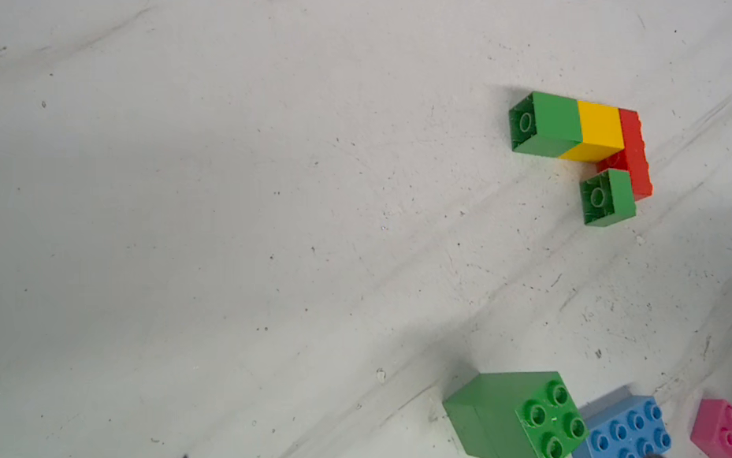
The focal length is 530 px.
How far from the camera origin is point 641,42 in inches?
17.68

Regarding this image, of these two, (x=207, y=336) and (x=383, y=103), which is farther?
(x=383, y=103)

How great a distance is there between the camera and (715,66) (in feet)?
1.573

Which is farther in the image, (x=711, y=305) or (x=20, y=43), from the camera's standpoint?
(x=711, y=305)

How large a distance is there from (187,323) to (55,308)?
6.0 cm

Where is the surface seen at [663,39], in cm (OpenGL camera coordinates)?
(27.4, 16.4, -46.2)

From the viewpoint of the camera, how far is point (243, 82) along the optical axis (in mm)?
316

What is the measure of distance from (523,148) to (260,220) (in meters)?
0.192

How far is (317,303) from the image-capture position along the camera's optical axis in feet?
1.004

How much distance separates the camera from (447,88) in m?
0.366

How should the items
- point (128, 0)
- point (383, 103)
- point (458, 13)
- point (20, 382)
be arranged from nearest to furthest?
1. point (20, 382)
2. point (128, 0)
3. point (383, 103)
4. point (458, 13)

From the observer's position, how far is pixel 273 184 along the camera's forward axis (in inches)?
12.23

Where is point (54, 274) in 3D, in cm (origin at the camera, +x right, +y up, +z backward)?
(-14.8, -1.9, -26.6)

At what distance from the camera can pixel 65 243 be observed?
269mm

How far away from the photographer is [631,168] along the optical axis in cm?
37.0

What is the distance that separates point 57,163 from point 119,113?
1.51 inches

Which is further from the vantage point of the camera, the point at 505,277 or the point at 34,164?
the point at 505,277

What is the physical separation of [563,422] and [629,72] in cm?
30.6

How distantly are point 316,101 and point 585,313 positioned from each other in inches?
8.92

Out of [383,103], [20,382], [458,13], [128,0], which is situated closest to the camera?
[20,382]

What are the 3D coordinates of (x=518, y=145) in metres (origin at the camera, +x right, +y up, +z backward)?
(0.111, 0.057, -0.373)

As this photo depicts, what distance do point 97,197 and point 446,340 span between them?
8.19 inches

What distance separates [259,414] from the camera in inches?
11.21
